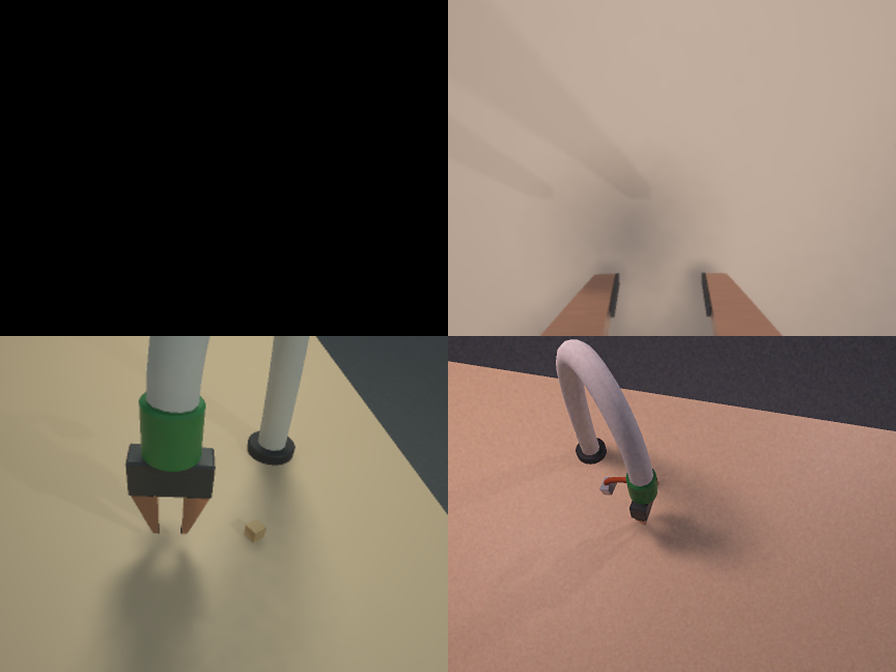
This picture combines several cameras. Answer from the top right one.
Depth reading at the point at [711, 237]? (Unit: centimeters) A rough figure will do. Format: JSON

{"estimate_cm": 15}

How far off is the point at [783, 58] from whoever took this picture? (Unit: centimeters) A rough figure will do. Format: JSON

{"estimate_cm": 13}

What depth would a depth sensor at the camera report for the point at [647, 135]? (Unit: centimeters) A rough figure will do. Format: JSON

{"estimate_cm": 14}

